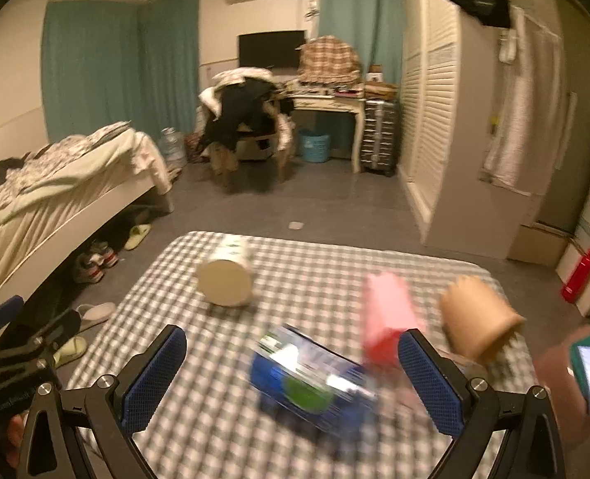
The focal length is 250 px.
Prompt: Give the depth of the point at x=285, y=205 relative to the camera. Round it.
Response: ~169 cm.

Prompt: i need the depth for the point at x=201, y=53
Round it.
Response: ~229 cm.

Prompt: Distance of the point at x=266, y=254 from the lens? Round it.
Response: ~39 cm.

